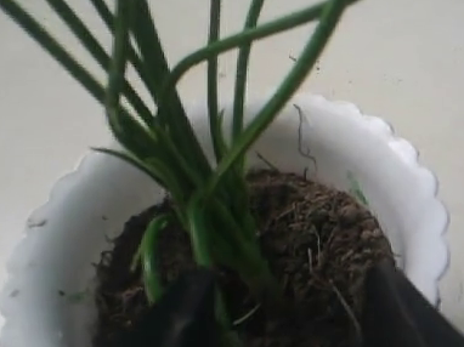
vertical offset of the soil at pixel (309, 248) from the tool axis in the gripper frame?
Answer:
1.1 inches down.
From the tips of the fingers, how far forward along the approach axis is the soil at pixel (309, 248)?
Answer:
2.8 inches.
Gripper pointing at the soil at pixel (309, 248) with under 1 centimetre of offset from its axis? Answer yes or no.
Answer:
No.
